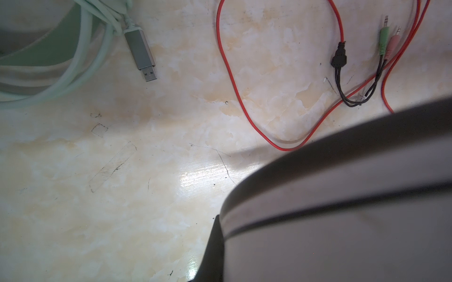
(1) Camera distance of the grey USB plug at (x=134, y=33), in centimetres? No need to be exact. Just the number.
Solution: 16
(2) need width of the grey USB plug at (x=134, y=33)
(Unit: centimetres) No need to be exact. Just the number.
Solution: 2
